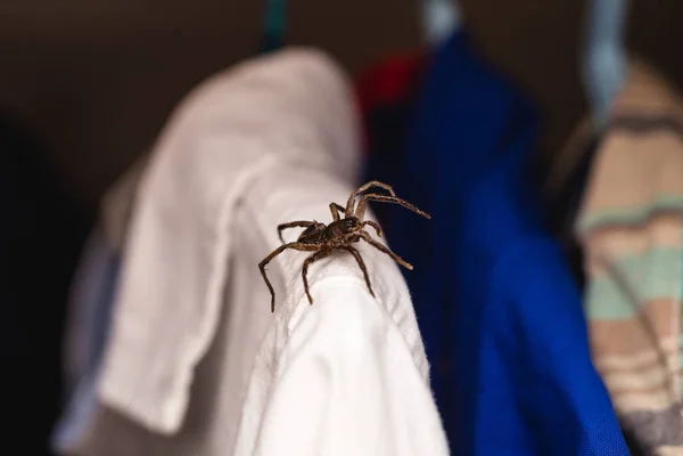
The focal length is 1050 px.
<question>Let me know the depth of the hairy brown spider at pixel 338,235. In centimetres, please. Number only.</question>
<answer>38.8</answer>
